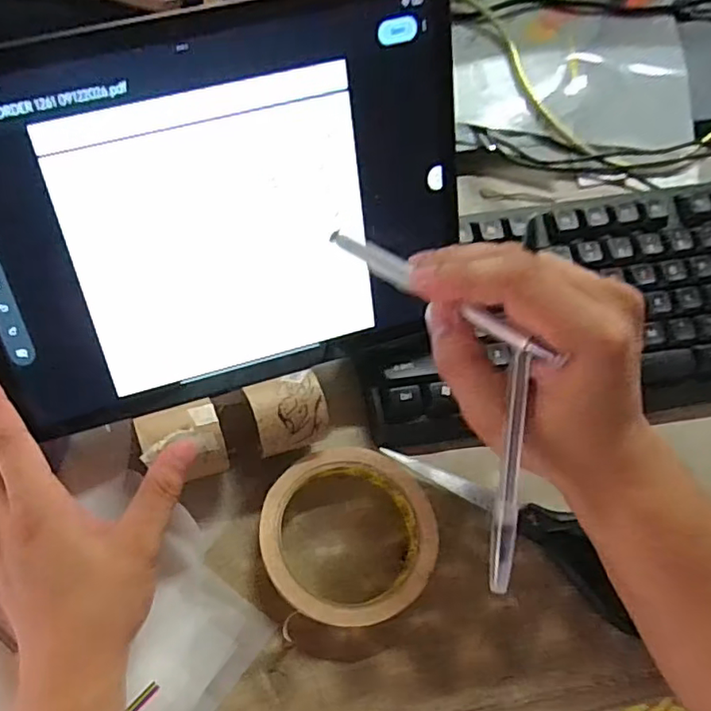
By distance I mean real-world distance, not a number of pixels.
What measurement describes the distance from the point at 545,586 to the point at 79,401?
272 millimetres

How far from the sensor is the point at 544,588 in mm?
321

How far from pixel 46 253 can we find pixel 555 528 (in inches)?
11.87

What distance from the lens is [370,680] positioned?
0.932 ft

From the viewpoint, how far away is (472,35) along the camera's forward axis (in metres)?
0.47

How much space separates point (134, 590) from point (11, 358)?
0.413ft

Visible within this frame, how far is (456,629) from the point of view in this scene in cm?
30.4

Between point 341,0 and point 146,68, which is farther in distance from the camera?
point 341,0

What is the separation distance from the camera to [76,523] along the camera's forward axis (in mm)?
235

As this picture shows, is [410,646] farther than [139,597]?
Yes

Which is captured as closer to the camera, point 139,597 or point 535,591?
point 139,597

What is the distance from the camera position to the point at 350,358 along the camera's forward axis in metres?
0.36

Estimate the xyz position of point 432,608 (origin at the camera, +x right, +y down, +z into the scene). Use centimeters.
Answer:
(4.2, 14.2, 30.7)

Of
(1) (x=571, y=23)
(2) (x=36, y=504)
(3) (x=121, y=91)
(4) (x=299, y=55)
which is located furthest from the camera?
(1) (x=571, y=23)

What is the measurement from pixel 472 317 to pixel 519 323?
2.0 centimetres

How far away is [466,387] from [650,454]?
3.50 inches

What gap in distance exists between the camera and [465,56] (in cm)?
45.8

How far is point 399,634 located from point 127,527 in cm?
16.1

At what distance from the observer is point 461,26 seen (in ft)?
1.55

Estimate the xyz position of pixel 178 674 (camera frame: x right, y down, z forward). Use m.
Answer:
(-0.092, 0.168, 0.264)

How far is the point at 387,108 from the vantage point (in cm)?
30.7

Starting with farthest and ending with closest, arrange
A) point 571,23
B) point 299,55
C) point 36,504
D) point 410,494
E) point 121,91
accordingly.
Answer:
point 571,23 → point 410,494 → point 299,55 → point 121,91 → point 36,504

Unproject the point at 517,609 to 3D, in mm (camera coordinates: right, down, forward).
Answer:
(88, 142, 312)
